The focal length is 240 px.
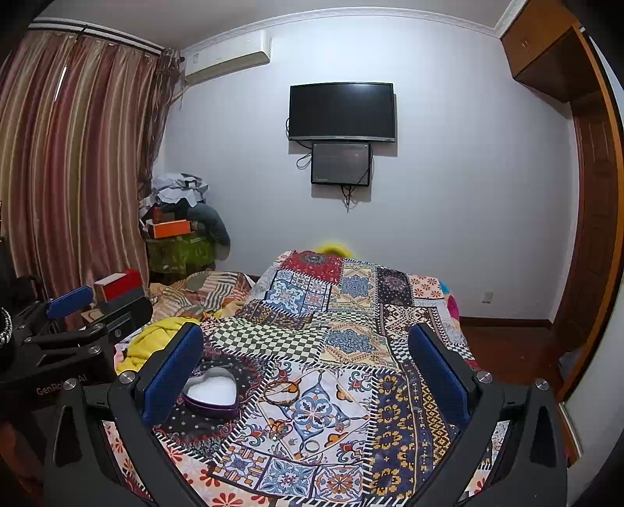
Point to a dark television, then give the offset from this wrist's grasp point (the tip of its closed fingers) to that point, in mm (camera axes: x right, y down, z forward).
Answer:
[343, 110], offset (267, -1037, 1280)

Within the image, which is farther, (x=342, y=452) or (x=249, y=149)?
(x=249, y=149)

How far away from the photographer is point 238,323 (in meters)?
0.574

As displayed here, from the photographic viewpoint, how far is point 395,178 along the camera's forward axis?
58.58 inches

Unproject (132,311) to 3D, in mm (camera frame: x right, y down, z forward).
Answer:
(-107, 33, 121)

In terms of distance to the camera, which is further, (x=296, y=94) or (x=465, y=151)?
(x=296, y=94)

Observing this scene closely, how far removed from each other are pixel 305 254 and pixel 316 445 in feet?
2.780

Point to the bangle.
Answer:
(280,390)

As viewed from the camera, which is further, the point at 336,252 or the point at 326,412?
the point at 336,252

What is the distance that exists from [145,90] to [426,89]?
7.779 ft

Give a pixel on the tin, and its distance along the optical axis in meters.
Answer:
(211, 392), 0.342 meters

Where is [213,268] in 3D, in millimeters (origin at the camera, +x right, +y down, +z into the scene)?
(-814, 98, 2060)

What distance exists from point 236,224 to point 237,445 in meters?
1.811

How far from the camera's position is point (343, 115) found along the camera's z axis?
141.8cm

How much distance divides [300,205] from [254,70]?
1264 mm

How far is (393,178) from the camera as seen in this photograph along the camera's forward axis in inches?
58.71

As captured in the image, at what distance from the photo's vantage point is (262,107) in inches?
63.42

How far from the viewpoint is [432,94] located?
123.1 cm

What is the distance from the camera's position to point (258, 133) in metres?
1.676

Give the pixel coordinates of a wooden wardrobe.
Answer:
(597, 234)

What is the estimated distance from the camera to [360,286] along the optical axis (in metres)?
0.903
